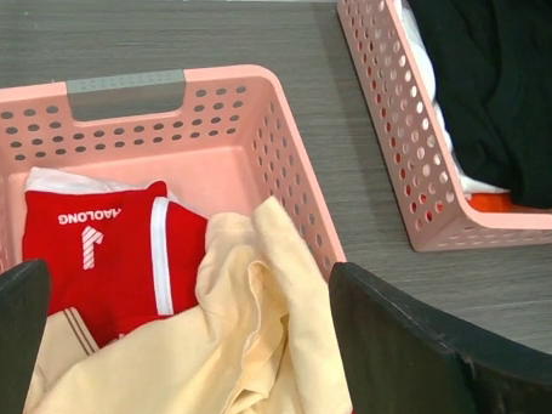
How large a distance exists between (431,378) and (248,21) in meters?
0.475

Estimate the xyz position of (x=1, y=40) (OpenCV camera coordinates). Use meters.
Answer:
(-0.243, -0.148, 0.435)

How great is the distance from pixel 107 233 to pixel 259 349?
13.0cm

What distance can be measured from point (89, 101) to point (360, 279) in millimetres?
271

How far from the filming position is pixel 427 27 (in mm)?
473

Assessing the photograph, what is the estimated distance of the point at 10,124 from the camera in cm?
33.2

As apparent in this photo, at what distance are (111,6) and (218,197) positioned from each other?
0.226 meters

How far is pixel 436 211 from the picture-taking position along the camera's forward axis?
39.7 cm

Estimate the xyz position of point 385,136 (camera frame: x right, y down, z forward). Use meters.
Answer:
(0.090, -0.059, 0.462)

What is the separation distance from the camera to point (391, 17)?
1.452 feet

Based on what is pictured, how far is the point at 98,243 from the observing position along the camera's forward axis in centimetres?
35.9

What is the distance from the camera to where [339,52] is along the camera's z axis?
20.54 inches

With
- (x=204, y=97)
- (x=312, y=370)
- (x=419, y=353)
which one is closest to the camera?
(x=419, y=353)

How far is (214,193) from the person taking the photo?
16.26 inches

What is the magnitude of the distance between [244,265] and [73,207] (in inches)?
5.78

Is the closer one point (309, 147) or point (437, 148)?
point (437, 148)

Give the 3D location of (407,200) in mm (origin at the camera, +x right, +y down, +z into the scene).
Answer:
(102, -5, 437)

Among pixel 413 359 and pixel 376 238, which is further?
pixel 376 238

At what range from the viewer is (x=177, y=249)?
317 millimetres

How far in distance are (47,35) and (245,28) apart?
18.6 centimetres

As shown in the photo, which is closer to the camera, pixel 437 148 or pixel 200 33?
pixel 437 148

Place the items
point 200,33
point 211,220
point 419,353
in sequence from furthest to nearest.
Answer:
point 200,33 → point 211,220 → point 419,353

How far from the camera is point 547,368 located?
0.259ft
